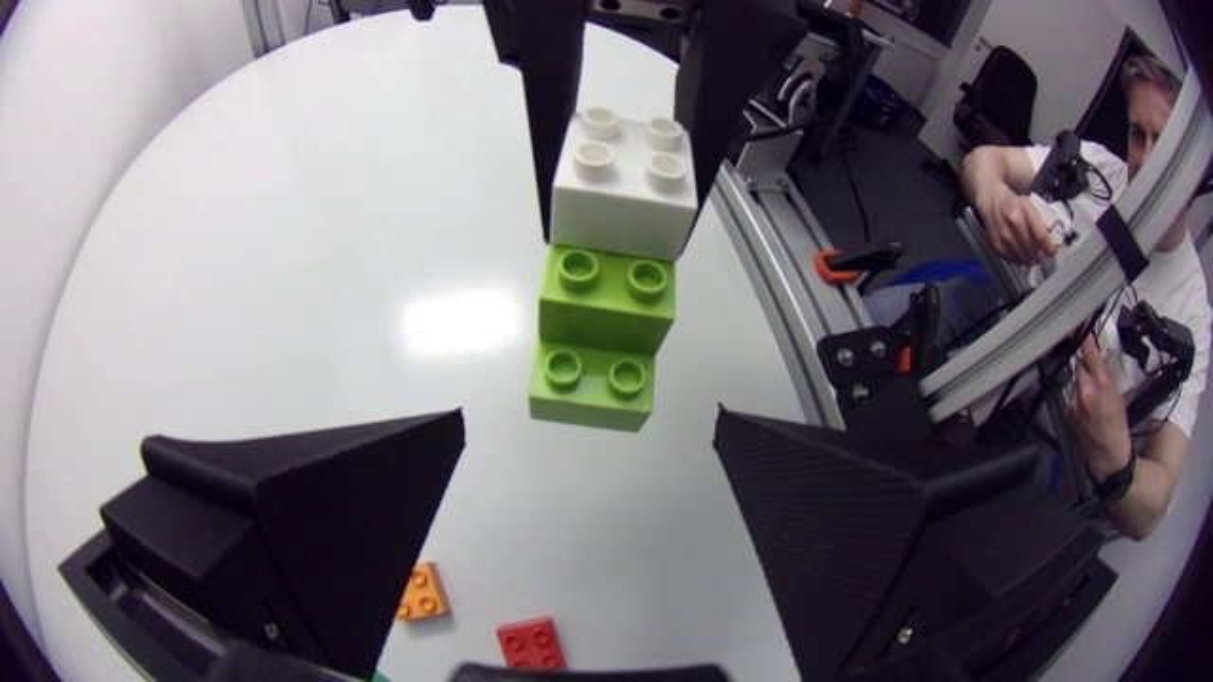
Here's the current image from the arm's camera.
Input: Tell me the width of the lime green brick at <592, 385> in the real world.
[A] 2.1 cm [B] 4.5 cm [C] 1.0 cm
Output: A
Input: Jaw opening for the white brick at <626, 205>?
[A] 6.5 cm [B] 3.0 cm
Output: B
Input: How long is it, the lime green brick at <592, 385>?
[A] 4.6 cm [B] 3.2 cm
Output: B
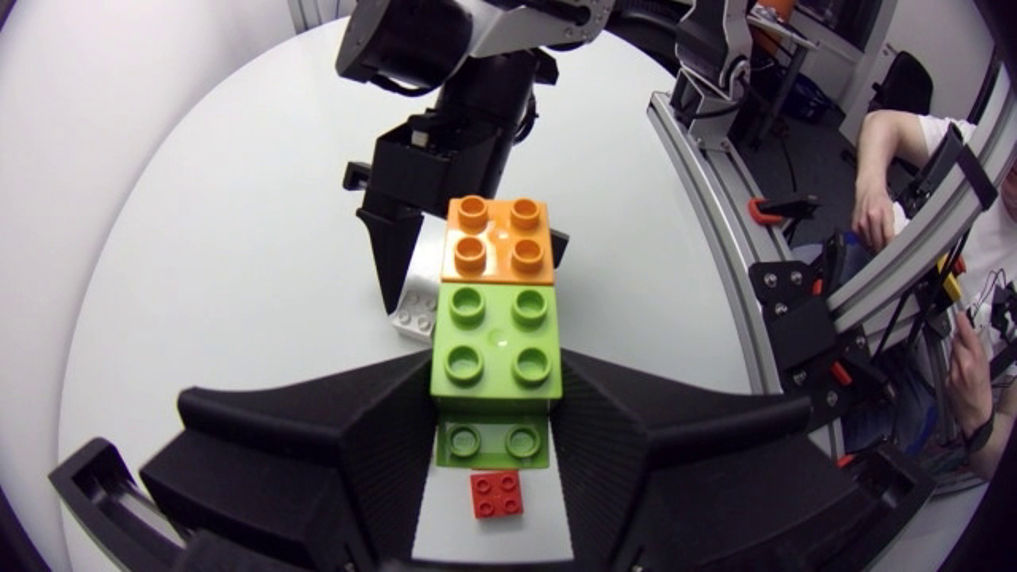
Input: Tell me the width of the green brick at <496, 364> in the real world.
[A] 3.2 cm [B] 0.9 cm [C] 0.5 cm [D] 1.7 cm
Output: A
